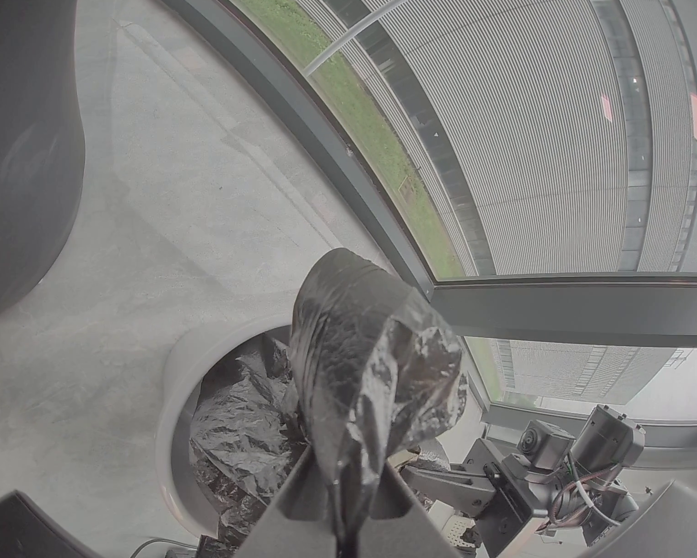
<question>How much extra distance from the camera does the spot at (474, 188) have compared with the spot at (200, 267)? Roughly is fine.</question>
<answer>It's 18 centimeters deeper.</answer>
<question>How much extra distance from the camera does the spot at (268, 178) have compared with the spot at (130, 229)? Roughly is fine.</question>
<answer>It's 17 centimeters deeper.</answer>
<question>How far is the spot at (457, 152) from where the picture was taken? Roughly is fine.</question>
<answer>Somewhere near 47 centimeters.</answer>
